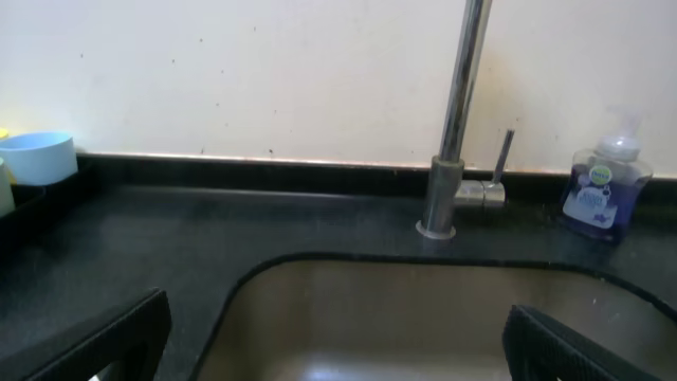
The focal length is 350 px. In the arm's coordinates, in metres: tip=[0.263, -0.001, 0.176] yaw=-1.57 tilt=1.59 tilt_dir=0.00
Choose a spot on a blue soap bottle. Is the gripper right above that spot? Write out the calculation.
Blue soap bottle: pixel (602, 191)
Going straight down, the gripper lands: below the picture
Offset right in the picture ~ 0.313 m
Offset up in the picture ~ 0.300 m
Picture right, in the arm's axes = (cos(yaw), sin(yaw)) = (cos(-1.57), sin(-1.57)) = (0.001, -1.000)
Picture up, in the arm's axes = (-sin(yaw), cos(yaw)) = (1.000, 0.001)
Move = offset right * picture right + offset up * picture up = 0.313 * (0.001, -1.000) + 0.300 * (1.000, 0.001) = (0.300, -0.313) m
New position = tip + move = (0.263, -0.001) + (0.300, -0.313) = (0.563, -0.314) m
Length of the move = sqrt(0.300**2 + (-0.313)**2) = 0.434 m
Lined up (within 0.02 m)? 0.434 >= 0.02, so no
